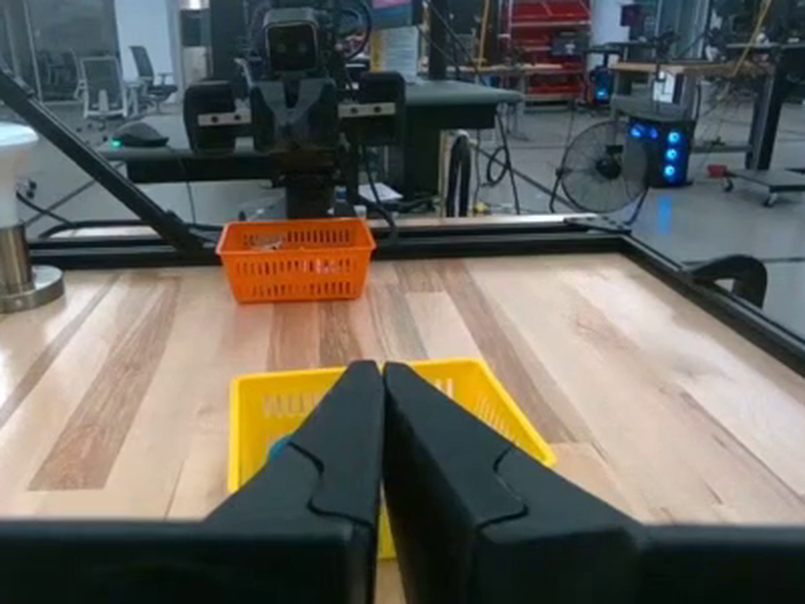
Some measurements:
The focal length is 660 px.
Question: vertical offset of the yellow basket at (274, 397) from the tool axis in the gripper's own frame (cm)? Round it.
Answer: Move 15 centimeters down.

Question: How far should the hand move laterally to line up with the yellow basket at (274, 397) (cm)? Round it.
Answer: For the yellow basket at (274, 397): 4 centimeters left.

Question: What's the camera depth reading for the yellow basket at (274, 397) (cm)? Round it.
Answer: Around 39 centimeters.

